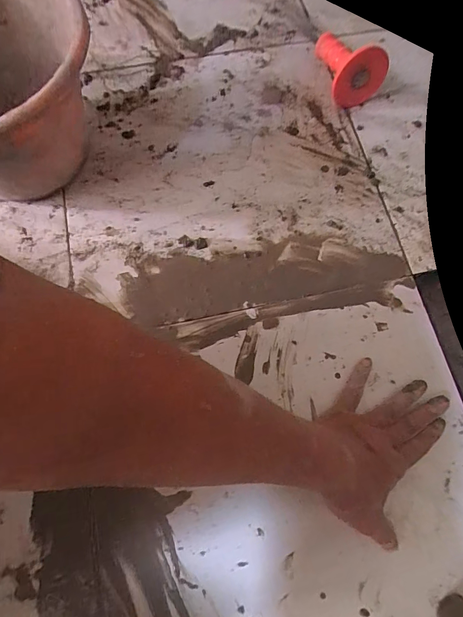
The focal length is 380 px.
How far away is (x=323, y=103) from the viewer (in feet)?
1.765

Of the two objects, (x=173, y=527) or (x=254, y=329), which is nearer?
(x=173, y=527)

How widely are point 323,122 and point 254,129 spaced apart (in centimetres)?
9.8

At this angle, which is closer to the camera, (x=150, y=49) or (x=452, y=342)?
(x=452, y=342)

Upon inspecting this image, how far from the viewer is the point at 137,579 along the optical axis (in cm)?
35.2

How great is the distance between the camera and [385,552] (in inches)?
14.17

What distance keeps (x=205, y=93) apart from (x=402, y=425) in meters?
0.492

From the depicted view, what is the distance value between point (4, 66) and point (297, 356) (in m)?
0.500

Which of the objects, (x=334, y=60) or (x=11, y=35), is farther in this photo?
(x=334, y=60)

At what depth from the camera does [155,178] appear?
1.615 ft

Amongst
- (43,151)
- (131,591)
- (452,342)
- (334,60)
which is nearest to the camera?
(131,591)

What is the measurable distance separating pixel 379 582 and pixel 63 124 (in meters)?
0.546

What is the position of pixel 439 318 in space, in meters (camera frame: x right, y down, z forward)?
(0.250, 0.012, 0.455)

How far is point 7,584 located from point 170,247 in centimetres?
37.2

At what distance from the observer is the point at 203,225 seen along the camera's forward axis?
0.470m

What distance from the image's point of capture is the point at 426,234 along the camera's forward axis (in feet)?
1.563

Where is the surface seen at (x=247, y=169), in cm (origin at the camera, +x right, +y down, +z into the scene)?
(2.1, -18.2, 49.8)

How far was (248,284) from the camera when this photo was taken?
444 millimetres

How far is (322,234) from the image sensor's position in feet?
1.546

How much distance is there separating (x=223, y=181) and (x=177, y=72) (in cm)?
19.4

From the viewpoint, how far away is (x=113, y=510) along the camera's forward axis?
14.45 inches

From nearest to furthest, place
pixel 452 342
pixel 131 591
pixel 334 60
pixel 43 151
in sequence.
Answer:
pixel 131 591, pixel 43 151, pixel 452 342, pixel 334 60

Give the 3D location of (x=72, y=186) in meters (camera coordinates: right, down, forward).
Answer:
(-0.201, -0.153, 0.477)
